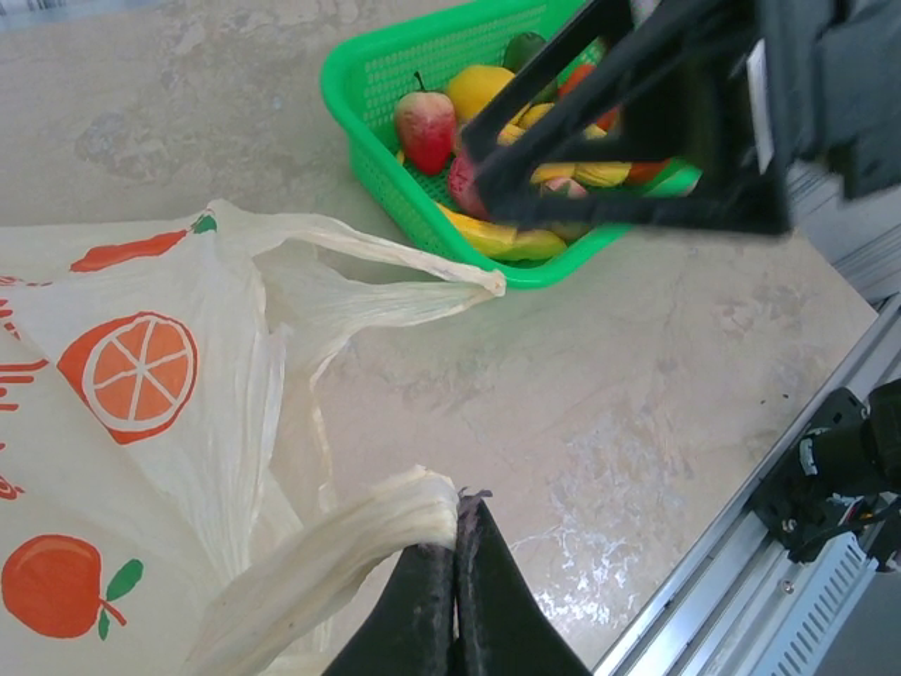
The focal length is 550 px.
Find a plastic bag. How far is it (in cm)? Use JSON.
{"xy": [166, 348], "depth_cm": 21.7}
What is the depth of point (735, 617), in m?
0.436
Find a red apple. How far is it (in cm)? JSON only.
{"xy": [424, 113], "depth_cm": 49.1}
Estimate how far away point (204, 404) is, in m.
0.212
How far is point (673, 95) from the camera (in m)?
0.151
